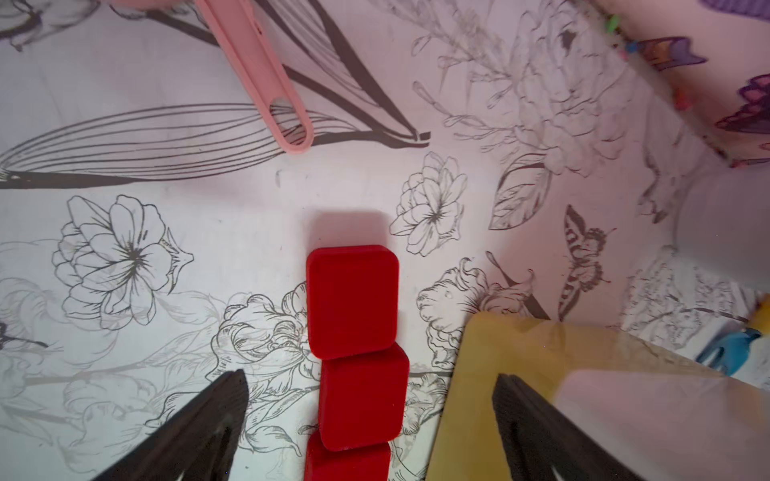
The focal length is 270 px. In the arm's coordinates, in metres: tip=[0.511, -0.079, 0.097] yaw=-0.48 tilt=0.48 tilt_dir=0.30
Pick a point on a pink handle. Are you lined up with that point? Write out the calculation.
Pink handle: pixel (267, 75)
Spot straight below the gripper: (335, 316)
Error right in the picture ≈ -0.029 m
Error up in the picture ≈ 0.120 m
Picture right, in the arm's axes = (cos(yaw), sin(yaw)) = (cos(-0.48), sin(-0.48)) = (0.887, -0.462)
Picture up, in the arm's axes = (-sin(yaw), cos(yaw)) = (0.462, 0.887)
Move = error right × picture right + error up × picture up = -0.029 × (0.887, -0.462) + 0.120 × (0.462, 0.887) = (0.030, 0.120) m
Goal = tip + move = (0.511, -0.079) + (0.030, 0.120) = (0.541, 0.041) m
Distance to move = √(0.030² + 0.120²) = 0.124 m
Lined up (within 0.02 m)? 0.124 ≥ 0.02, so no
